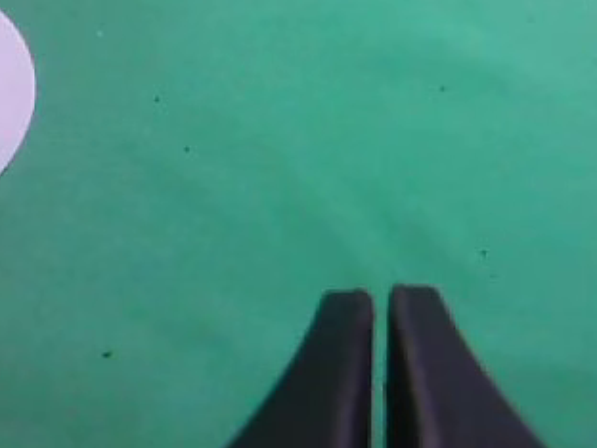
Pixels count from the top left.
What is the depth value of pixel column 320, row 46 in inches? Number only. 13.4
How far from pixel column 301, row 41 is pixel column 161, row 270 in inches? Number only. 3.9
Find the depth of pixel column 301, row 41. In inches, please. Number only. 13.4
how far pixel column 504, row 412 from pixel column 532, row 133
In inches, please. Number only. 9.4
